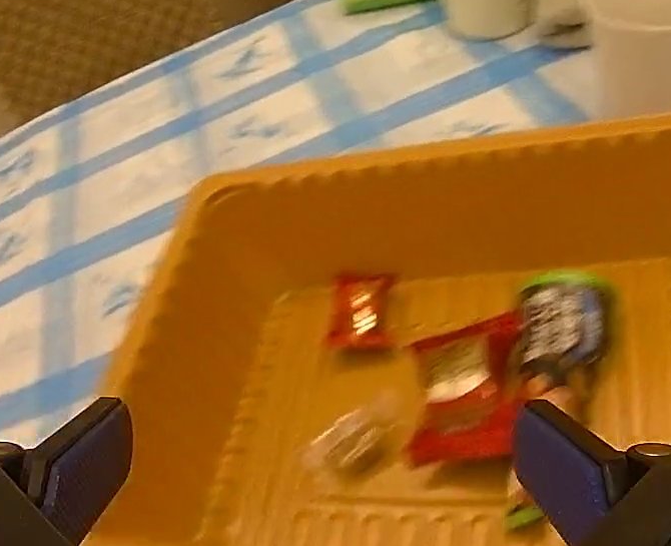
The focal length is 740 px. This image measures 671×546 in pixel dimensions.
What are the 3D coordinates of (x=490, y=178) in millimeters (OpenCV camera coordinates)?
(72, -43, 340)

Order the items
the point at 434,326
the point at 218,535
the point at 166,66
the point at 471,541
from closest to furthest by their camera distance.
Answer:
1. the point at 471,541
2. the point at 218,535
3. the point at 434,326
4. the point at 166,66

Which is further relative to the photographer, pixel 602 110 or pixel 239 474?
pixel 602 110

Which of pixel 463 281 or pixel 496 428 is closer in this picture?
pixel 496 428

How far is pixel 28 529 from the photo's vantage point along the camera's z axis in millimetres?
73

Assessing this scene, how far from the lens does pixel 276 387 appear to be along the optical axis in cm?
36.4

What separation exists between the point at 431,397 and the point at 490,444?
0.03 metres

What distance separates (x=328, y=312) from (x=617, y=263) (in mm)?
148

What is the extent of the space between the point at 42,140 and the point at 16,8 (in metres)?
0.66

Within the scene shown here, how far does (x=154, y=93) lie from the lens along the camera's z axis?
643 millimetres

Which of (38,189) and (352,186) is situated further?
(38,189)

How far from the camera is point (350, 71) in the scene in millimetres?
555

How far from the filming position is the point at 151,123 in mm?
604

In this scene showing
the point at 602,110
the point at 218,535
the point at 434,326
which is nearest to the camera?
the point at 218,535

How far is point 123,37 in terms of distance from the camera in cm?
123.2

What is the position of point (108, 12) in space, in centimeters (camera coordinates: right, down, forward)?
(-39.4, -44.8, 120.2)

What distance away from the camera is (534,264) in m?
0.36

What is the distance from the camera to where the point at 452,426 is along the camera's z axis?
28.8cm

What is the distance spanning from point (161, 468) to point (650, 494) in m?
0.26

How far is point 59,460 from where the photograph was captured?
0.332 ft

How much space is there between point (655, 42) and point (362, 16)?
1.090ft

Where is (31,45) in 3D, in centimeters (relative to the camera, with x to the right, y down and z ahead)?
(-53.5, -39.5, 119.8)

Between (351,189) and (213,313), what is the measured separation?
90 millimetres
